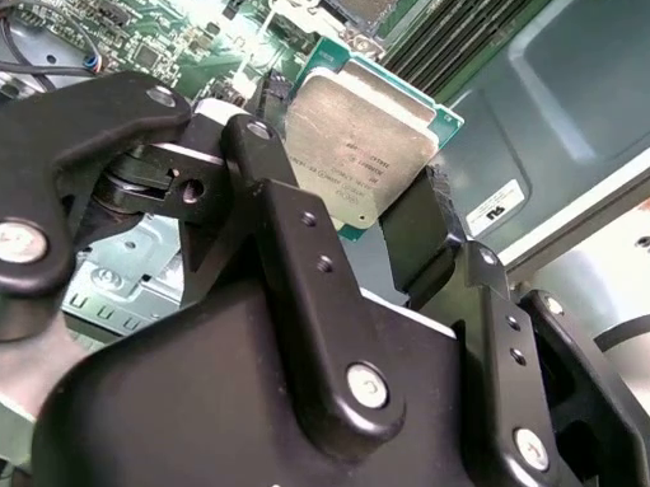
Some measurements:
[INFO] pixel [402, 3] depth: 28.1 centimeters.
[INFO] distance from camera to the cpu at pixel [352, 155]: 15.2 centimeters.
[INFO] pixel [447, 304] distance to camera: 11.4 centimeters.
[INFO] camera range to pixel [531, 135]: 24.5 centimeters.
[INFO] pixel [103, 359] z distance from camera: 6.3 centimeters.
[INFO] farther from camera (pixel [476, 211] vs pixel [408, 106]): Pixel [476, 211].
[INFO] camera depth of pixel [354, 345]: 7.3 centimeters.
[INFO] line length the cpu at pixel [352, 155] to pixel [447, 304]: 5.8 centimeters.
